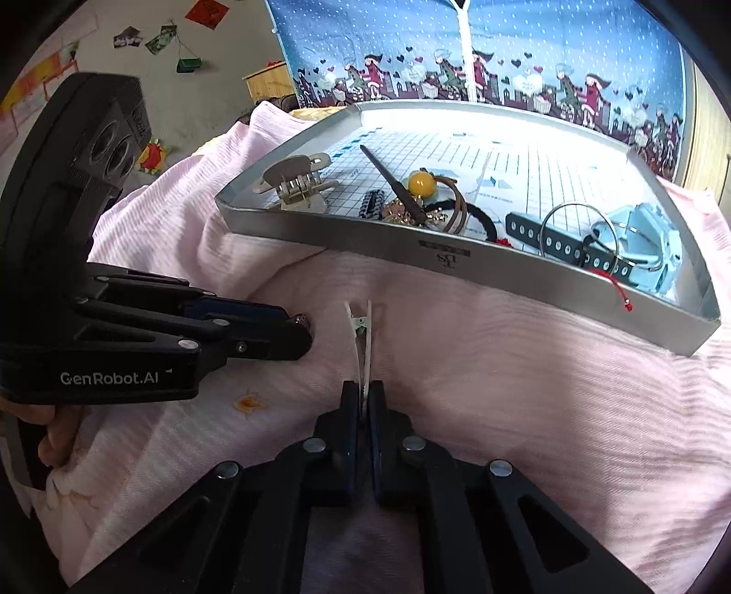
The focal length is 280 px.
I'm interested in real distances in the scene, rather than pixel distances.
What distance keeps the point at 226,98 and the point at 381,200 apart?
2422mm

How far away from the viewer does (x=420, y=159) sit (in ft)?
0.694

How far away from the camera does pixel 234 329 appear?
10.6 centimetres

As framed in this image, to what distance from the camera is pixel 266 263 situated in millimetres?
168

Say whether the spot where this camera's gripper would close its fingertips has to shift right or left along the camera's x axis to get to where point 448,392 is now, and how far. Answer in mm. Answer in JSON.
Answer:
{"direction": "right", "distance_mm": 31}

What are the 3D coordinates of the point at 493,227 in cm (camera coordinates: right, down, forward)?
(7.6, -5.3, 14.4)

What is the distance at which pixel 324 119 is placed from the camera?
0.873 feet

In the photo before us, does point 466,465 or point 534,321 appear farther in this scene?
point 534,321

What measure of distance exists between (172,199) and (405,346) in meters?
0.316

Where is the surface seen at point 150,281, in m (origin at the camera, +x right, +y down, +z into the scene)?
(-0.113, -0.020, 0.119)

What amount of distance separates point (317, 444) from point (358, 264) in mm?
100

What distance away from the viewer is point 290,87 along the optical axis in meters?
1.012

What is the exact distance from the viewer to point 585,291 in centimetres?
9.1

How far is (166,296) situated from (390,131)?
0.286 meters

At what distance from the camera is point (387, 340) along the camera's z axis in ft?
0.387

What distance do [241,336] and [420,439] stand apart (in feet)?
0.254

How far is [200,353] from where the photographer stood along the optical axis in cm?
7.9

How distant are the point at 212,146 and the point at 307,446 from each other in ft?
2.161

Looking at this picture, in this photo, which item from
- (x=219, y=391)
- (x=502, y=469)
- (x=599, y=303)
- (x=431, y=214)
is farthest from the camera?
(x=431, y=214)

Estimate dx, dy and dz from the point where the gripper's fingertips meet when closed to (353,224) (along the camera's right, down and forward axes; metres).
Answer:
(-0.005, -0.083, 0.004)

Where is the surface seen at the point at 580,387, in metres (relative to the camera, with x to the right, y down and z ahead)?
(0.084, 0.026, 0.081)

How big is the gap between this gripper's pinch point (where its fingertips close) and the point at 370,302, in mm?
44

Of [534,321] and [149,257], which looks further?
[149,257]

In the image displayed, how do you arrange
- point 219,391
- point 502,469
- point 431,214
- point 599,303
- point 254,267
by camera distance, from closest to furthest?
point 502,469, point 599,303, point 219,391, point 431,214, point 254,267

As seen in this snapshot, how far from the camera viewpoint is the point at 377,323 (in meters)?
0.125

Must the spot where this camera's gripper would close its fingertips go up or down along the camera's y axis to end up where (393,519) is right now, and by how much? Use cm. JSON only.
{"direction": "down", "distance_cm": 2.9}

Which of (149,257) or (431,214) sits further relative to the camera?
(149,257)
